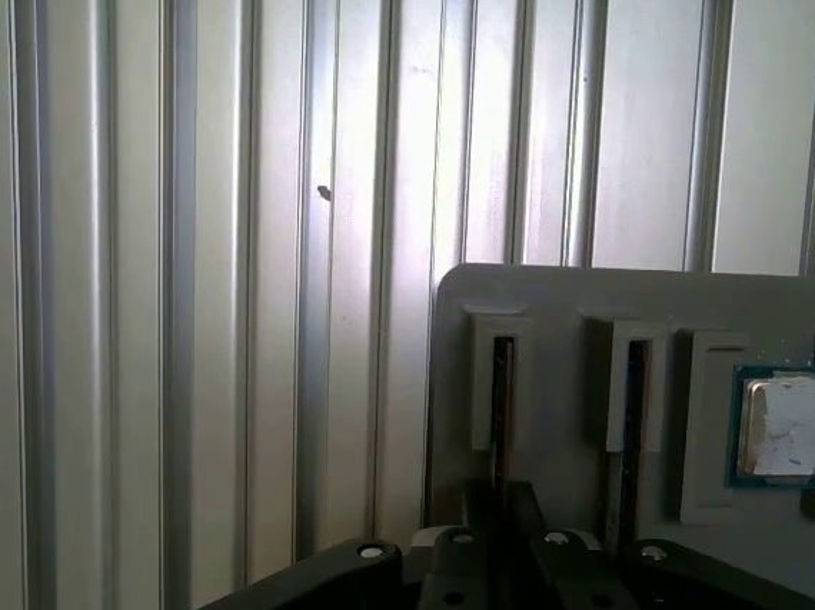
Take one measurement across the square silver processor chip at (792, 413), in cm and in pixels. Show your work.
Physical size ≈ 3.2 cm
Edges: (786, 480), (796, 373)
Size in pixels = √((796 - 786)² + (480 - 373)²) = 107 px
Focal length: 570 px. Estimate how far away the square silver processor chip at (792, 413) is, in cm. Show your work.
Depth = focal length · physical size / size in pixels = 570 · 3.2 / 107 = 17.0 cm
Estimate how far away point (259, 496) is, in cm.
17.5
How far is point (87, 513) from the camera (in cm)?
17.2
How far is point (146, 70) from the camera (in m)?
0.161
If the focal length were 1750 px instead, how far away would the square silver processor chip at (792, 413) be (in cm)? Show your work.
Depth = focal length · physical size / size in pixels = 1750 · 3.2 / 107 = 52.3 cm
